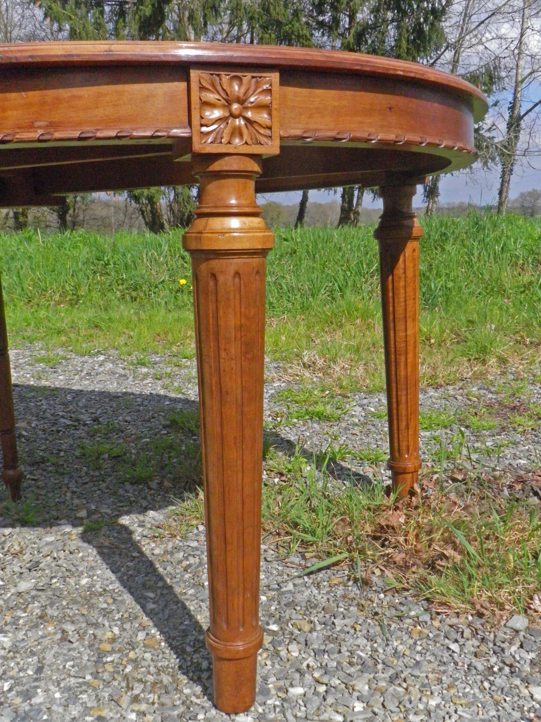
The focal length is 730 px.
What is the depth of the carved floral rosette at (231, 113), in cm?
71.2
